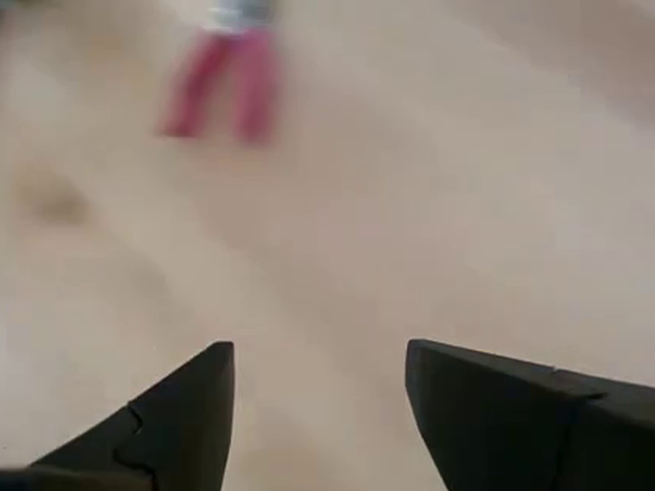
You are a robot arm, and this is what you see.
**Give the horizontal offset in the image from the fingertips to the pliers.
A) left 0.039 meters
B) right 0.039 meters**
A)

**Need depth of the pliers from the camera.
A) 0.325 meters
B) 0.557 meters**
A)

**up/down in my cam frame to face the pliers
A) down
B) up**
B)

